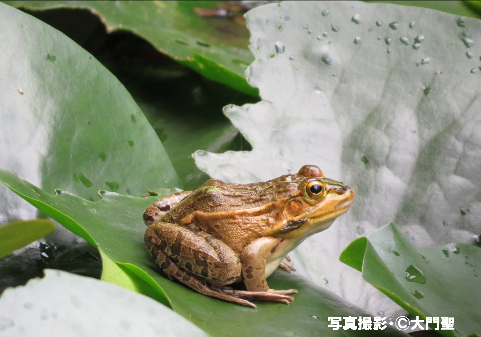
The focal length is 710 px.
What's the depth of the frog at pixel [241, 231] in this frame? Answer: About 0.218 m.
